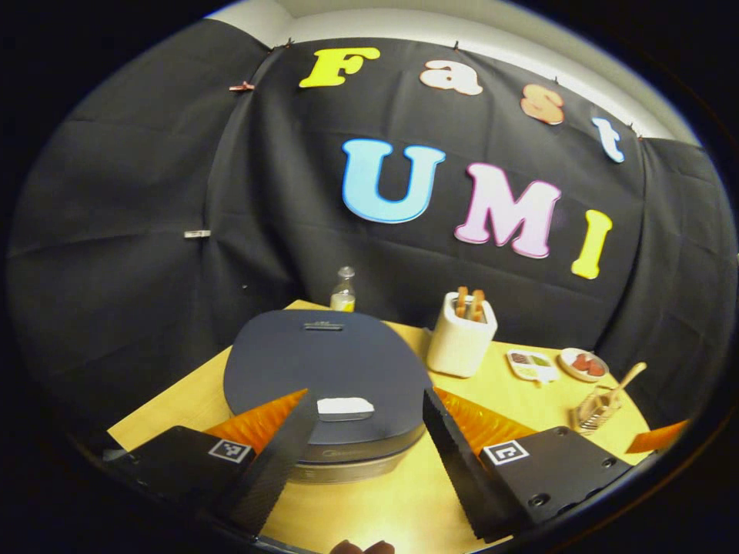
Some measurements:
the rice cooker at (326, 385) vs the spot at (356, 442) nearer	spot at (356, 442)
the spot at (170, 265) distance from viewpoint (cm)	64.2
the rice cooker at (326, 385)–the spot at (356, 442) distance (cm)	7.2
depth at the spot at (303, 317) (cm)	33.6
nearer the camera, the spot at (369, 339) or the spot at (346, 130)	spot at (369, 339)
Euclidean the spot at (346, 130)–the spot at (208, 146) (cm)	52.8
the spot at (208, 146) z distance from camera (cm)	65.2
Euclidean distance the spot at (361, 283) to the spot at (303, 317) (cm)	50.8
